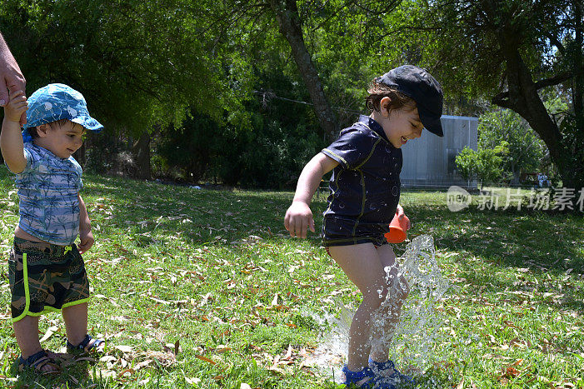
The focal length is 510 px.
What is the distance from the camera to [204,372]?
10.1 ft

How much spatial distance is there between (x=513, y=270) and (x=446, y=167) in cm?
2335

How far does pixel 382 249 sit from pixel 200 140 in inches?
900

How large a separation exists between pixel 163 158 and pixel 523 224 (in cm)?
2098

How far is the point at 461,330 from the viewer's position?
405cm

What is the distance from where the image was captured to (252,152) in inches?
974

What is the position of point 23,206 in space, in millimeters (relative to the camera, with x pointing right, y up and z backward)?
(-1525, -66, -2936)

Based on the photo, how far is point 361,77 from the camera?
29.6m

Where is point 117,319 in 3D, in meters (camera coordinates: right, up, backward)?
(-1.31, -0.94, -3.86)

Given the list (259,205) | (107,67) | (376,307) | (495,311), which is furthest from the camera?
(107,67)

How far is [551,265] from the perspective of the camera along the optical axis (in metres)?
6.58

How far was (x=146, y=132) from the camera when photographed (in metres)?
21.6

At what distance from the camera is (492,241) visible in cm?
819

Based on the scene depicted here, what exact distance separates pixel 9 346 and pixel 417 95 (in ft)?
9.73

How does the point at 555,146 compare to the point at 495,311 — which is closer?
the point at 495,311

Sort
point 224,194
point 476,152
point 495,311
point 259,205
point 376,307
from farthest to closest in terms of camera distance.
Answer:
1. point 476,152
2. point 224,194
3. point 259,205
4. point 495,311
5. point 376,307

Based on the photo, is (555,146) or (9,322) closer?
(9,322)

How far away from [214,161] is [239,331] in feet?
73.1

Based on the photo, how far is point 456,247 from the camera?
25.0 feet

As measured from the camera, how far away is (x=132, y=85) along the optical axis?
56.4ft

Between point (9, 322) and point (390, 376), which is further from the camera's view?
point (9, 322)

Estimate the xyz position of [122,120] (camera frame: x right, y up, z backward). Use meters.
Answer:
(-5.83, 2.54, -17.72)

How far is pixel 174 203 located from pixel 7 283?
17.8 ft
